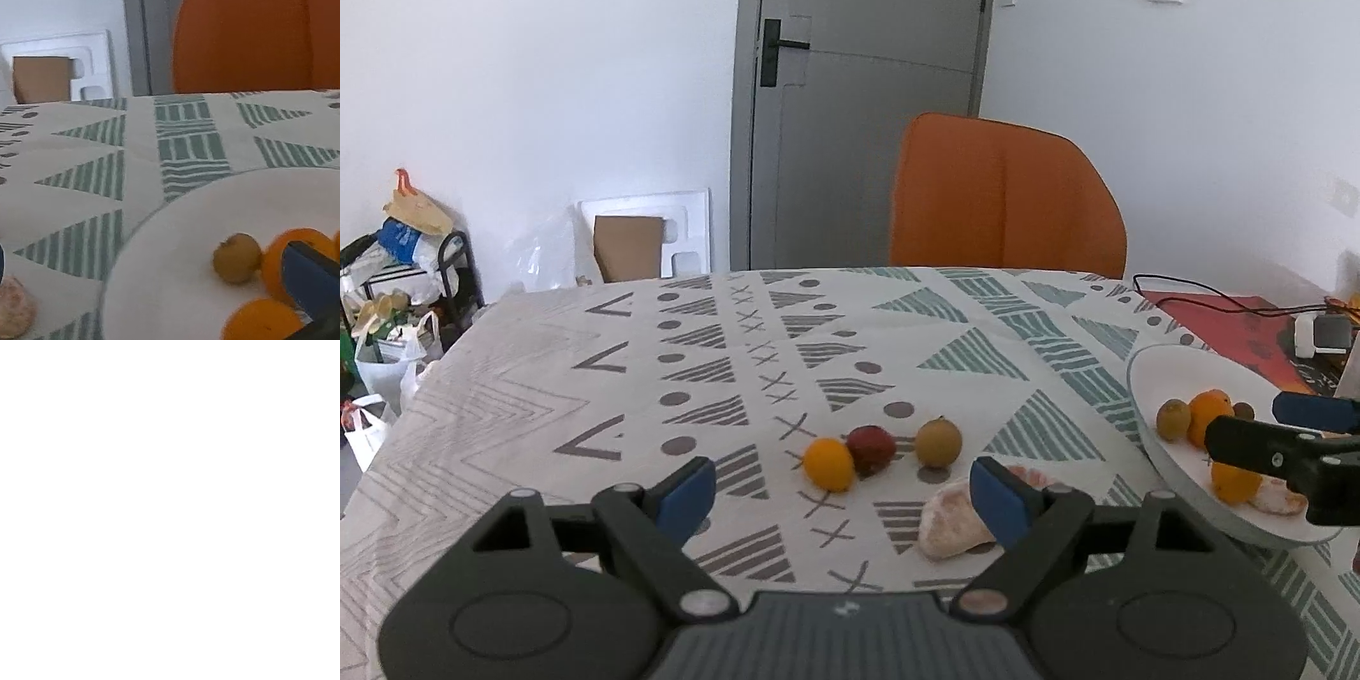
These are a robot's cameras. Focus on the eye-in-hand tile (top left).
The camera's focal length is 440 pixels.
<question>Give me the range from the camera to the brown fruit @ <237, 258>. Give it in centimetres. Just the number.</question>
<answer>22.0</answer>
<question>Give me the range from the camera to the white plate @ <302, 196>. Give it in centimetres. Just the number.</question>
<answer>25.4</answer>
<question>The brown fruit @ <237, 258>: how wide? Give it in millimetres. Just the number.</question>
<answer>28</answer>
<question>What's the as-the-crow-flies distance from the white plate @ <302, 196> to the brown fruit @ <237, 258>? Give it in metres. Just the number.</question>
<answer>0.065</answer>
